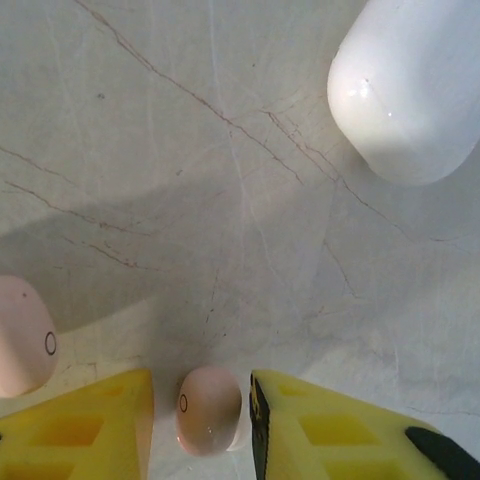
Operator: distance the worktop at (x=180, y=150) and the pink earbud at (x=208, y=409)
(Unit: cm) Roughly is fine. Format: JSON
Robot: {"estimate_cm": 6}
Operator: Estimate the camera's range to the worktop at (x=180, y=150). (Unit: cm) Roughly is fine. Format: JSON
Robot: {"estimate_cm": 8}
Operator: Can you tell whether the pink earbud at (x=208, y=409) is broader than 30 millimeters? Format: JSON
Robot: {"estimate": false}
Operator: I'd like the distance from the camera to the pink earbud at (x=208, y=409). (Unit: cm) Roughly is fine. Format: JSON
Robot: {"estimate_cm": 9}
